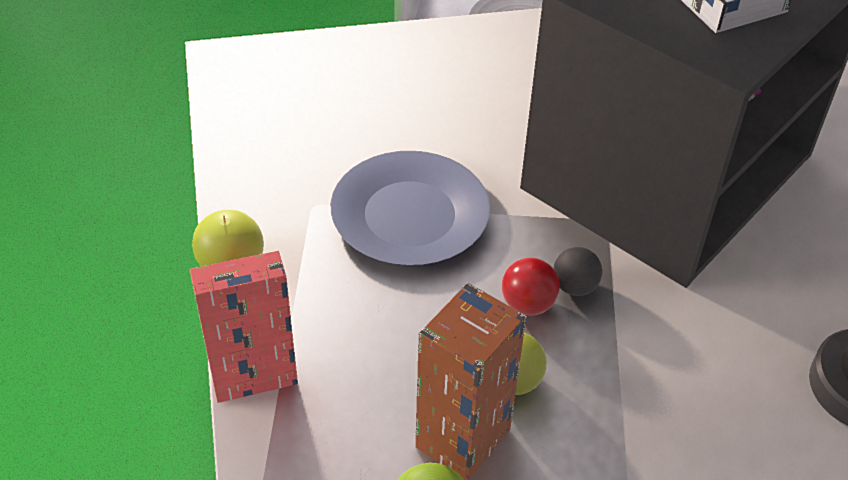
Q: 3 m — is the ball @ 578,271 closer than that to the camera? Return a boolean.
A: True
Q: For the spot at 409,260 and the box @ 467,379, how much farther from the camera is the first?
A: About 0.30 m
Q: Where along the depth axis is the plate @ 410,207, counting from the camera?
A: About 1.39 m
